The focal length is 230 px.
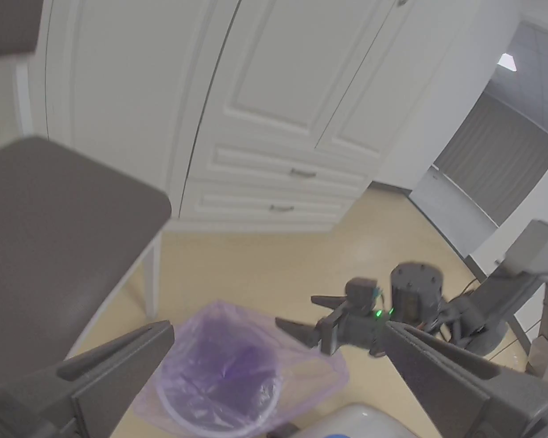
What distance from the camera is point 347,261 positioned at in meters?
1.124

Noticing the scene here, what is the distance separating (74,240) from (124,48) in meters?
0.432

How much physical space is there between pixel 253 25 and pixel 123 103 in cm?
36.0

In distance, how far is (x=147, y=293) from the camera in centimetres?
49.8

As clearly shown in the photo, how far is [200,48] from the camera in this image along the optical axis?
43.2cm

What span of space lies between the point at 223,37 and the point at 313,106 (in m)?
0.329

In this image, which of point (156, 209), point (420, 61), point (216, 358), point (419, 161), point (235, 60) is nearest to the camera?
point (156, 209)

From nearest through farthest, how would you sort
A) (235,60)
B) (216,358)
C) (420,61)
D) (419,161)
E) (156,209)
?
(156,209)
(216,358)
(235,60)
(420,61)
(419,161)

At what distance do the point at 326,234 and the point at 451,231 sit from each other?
1989mm

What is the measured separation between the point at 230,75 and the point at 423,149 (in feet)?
6.861

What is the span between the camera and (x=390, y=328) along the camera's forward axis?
0.086 metres

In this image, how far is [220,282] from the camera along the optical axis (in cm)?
76.6

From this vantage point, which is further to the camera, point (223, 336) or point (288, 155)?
point (288, 155)

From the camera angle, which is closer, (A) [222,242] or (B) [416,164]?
(A) [222,242]

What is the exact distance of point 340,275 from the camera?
1031 mm

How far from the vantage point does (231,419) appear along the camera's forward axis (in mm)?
307

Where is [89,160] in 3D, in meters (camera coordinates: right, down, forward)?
(-0.313, -0.097, 0.316)

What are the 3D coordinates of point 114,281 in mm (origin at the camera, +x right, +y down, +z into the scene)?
(-179, 72, 222)

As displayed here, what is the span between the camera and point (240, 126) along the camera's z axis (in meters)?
0.617

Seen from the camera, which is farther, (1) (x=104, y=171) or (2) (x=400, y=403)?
(2) (x=400, y=403)

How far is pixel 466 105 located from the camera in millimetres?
1624

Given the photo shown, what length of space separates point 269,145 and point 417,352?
27.36 inches

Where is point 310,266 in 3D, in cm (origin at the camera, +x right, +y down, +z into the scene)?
(16.3, 21.0, 99.8)
